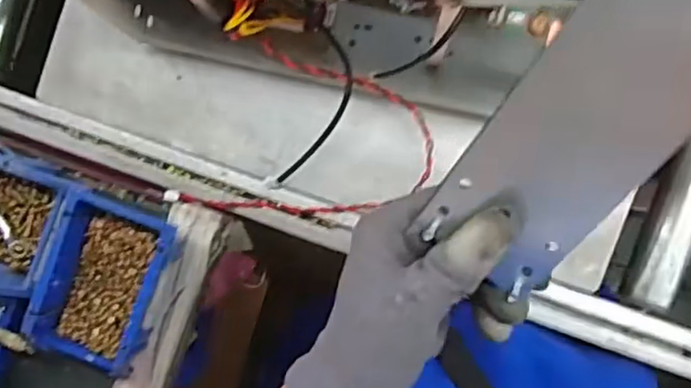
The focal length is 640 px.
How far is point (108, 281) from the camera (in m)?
0.561
